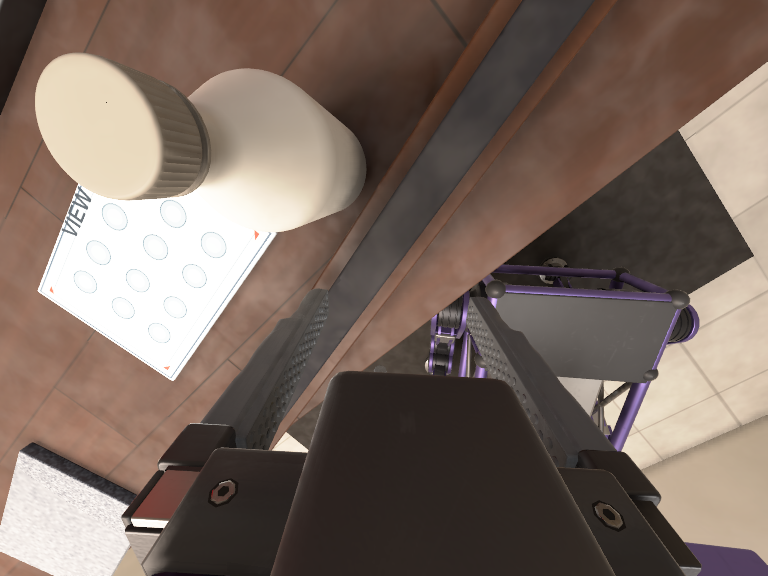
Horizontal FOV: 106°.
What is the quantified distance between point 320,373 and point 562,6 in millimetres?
291

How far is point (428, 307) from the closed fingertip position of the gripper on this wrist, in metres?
0.104

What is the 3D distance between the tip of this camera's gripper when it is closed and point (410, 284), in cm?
9.4

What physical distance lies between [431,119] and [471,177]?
4.6 cm

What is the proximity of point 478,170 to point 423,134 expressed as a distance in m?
0.044

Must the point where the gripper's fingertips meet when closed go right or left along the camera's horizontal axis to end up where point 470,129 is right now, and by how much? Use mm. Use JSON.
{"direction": "right", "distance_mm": 42}

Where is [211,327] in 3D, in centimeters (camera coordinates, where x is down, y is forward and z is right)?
(4.0, 29.3, -17.6)

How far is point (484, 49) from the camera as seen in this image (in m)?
0.171

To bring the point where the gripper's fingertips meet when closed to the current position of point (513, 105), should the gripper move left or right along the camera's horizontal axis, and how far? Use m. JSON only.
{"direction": "right", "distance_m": 0.064}

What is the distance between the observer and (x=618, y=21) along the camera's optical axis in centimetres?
18.6

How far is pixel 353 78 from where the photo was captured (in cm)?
21.0

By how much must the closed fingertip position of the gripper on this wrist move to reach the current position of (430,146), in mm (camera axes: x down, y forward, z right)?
(-95, 3, 20)

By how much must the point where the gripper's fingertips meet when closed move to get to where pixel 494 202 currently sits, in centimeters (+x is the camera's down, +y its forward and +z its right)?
(-7.9, 6.2, 8.0)

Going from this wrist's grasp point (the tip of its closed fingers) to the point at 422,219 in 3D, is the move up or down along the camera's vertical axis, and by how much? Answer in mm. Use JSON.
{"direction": "up", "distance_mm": 55}

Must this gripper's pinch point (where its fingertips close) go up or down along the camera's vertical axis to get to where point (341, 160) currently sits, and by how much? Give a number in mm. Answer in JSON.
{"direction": "up", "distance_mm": 75}

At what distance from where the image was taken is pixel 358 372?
4.9 centimetres

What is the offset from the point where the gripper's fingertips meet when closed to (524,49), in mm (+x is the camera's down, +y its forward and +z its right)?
(-136, -17, 66)

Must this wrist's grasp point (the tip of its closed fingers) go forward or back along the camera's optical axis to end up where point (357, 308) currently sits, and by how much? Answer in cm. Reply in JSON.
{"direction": "forward", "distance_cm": 4.4}

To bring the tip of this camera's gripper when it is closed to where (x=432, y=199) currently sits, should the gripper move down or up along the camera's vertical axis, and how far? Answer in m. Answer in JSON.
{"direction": "up", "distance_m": 0.066}

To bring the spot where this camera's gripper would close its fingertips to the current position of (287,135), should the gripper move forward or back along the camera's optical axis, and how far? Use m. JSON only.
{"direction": "back", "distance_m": 0.058}
